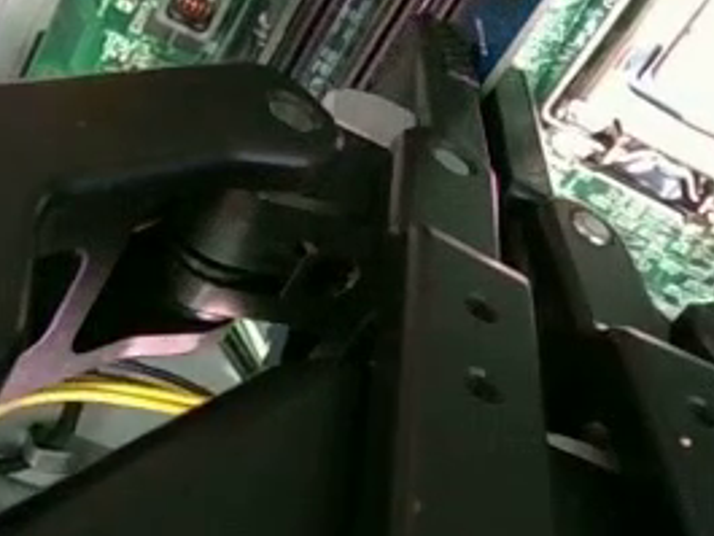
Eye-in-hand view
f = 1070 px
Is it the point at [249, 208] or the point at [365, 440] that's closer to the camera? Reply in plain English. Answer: The point at [365, 440] is nearer the lens.
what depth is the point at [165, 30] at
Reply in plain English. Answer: 19.9cm or so.
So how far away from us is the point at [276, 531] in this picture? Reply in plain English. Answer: Depth: 7.4cm.
